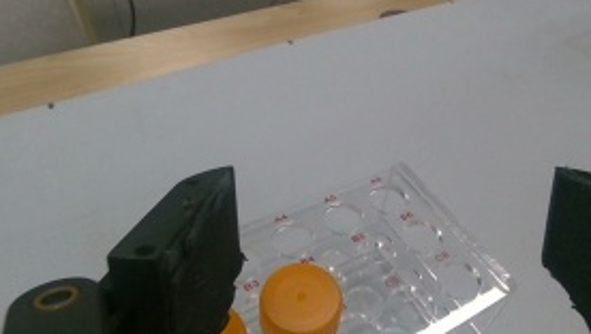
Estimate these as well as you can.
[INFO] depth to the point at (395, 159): 326 mm
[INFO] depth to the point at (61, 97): 402 mm
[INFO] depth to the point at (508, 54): 428 mm
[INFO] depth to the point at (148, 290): 66 mm
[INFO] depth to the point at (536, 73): 408 mm
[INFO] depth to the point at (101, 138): 337 mm
